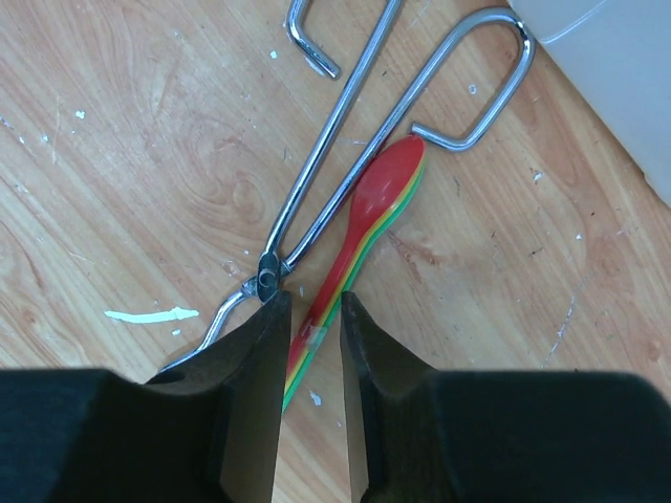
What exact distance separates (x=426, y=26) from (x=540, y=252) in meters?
0.09

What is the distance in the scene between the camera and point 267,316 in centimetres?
11.6

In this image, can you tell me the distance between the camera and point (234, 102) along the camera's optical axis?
0.441 feet

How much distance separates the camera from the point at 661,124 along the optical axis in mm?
136

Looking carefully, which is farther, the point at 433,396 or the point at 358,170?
the point at 358,170

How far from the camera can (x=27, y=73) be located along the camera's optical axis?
0.13 meters

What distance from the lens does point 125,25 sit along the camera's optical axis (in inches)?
5.00

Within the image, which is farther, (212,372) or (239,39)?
(239,39)

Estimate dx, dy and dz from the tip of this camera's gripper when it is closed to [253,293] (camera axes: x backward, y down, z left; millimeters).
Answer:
(-2, -3, 23)

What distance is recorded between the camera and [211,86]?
13.3cm

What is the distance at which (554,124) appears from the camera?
0.14 meters

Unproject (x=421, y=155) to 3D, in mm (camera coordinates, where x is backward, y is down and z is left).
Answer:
(-135, -31, -30)

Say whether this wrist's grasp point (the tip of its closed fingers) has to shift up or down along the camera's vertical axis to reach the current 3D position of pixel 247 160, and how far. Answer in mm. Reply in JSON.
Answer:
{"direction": "up", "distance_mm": 50}

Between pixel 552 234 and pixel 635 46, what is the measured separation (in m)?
0.07

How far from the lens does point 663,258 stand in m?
0.16

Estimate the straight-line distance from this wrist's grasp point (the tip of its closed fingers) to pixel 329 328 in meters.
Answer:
0.01

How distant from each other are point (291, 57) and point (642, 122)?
0.12 meters

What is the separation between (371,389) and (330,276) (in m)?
0.09

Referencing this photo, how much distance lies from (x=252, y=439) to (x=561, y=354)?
0.454ft

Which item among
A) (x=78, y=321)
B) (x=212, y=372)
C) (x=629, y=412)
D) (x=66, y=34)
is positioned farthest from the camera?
(x=78, y=321)

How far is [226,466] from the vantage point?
0.06 meters

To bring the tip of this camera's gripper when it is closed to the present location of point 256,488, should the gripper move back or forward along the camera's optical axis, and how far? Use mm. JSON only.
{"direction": "back", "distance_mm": 60}

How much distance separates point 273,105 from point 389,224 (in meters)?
0.06

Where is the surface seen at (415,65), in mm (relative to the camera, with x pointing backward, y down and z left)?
(-135, -61, -28)

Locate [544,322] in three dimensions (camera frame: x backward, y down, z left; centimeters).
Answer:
(-16.2, 2.9, -8.5)

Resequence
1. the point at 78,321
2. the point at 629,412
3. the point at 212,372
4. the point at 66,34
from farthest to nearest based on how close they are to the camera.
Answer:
the point at 78,321 → the point at 66,34 → the point at 212,372 → the point at 629,412

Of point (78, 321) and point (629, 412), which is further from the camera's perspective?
point (78, 321)
